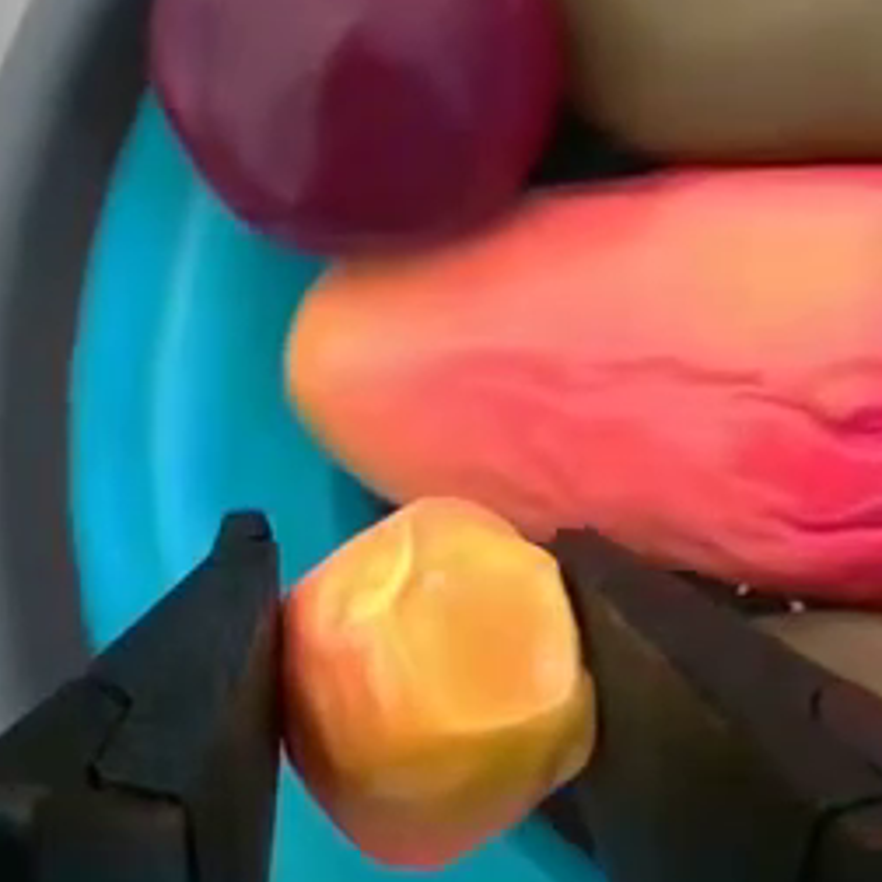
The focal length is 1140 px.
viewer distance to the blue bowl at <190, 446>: 148 mm.
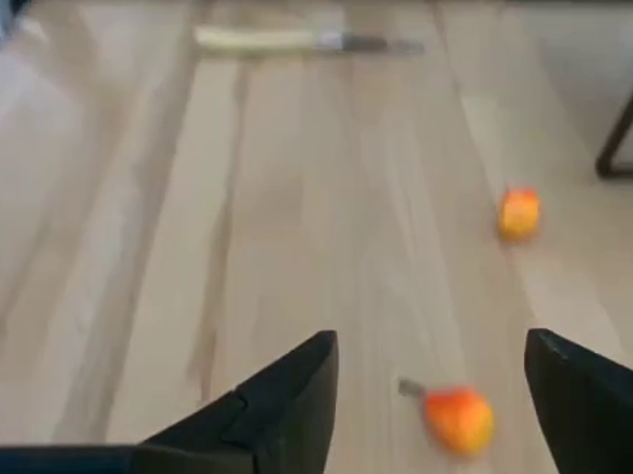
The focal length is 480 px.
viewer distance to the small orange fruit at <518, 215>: 314 mm.
